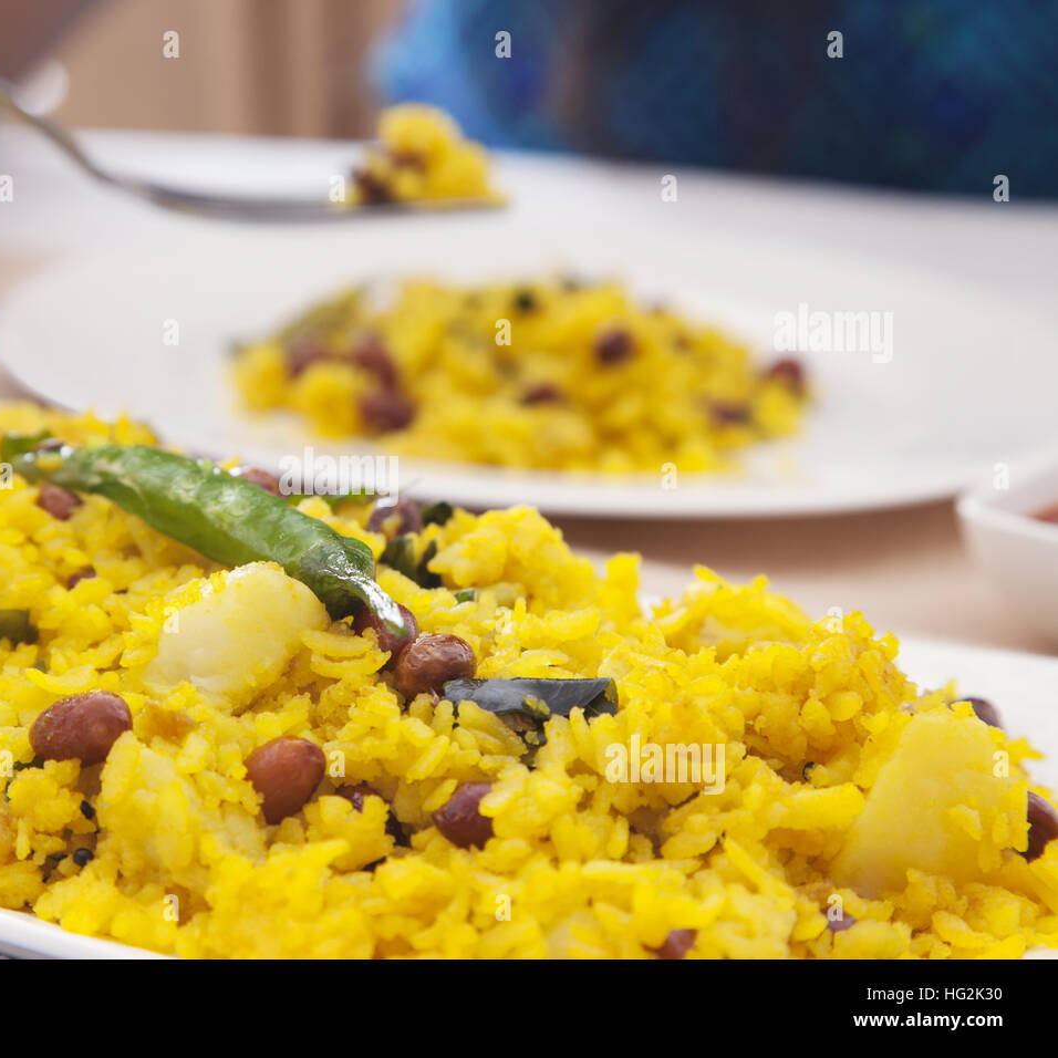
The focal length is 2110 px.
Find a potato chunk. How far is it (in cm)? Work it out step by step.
Pixel: (933, 808)
Opposite edges: (856, 889), (994, 743)
Span in pixels = sqrt((994 - 856)^2 + (889 - 743)^2) = 201 px
True span: about 2.7 cm
Distance from the camera = focal length * true span / span in pixels = 2110 * 2.7 / 201 = 28.3 cm
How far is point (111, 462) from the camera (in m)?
0.330
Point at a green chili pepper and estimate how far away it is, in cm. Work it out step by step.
Pixel: (215, 516)
Opposite edges: (11, 435), (402, 616)
Span in pixels = sqrt((402 - 11)^2 + (616 - 435)^2) = 431 px
True span: about 6.4 cm
Distance from the camera = focal length * true span / span in pixels = 2110 * 6.4 / 431 = 31.3 cm
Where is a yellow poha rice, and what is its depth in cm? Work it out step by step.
Pixel: (524, 377)
Opposite edges: (238, 355), (804, 398)
Span in pixels = sqrt((804 - 238)^2 + (398 - 355)^2) = 568 px
True span: about 13.1 cm
Distance from the camera = focal length * true span / span in pixels = 2110 * 13.1 / 568 = 48.7 cm
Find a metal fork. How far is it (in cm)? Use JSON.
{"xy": [81, 157], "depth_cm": 44.9}
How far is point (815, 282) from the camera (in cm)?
55.4
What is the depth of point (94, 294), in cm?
51.5
